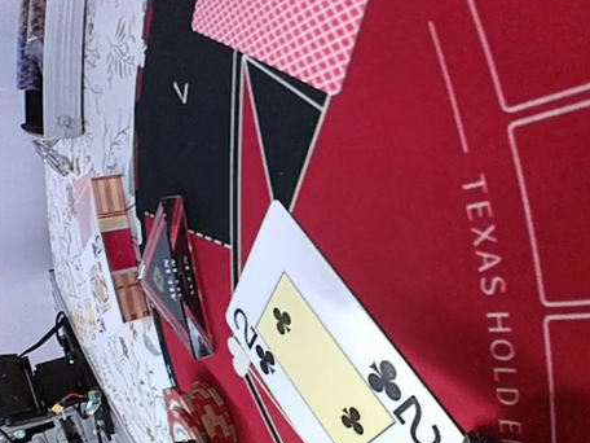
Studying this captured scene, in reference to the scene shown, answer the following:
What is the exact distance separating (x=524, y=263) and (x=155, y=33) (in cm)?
18.6

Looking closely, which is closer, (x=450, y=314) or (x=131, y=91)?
(x=450, y=314)

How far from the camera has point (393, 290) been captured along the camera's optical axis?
4.01 inches

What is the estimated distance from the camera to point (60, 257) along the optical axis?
534mm

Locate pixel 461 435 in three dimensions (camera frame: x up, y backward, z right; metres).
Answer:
(-0.051, -0.091, 0.039)

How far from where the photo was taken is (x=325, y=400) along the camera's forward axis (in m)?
0.13

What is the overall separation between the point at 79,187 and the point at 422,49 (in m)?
0.35

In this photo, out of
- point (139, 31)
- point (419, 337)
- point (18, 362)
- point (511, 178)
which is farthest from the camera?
point (18, 362)

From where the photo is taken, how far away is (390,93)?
0.310 feet

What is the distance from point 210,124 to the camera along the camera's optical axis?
6.23 inches

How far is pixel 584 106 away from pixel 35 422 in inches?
24.36

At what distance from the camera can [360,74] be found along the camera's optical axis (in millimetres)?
100

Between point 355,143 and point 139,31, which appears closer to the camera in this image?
point 355,143

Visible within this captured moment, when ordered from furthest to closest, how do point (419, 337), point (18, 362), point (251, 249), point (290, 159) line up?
point (18, 362) > point (251, 249) > point (290, 159) > point (419, 337)

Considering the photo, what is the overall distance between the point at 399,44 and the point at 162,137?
132mm

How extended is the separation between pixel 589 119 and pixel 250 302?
4.81 inches

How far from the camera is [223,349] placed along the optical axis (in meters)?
0.18

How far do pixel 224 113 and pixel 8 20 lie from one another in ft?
1.84

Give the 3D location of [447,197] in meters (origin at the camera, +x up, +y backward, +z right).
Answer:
(0.005, -0.087, 0.031)

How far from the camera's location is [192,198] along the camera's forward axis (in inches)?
6.98

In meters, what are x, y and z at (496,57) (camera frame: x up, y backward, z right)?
(0.031, -0.073, 0.037)

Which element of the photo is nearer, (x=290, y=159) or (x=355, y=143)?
(x=355, y=143)

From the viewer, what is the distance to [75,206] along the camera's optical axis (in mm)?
392
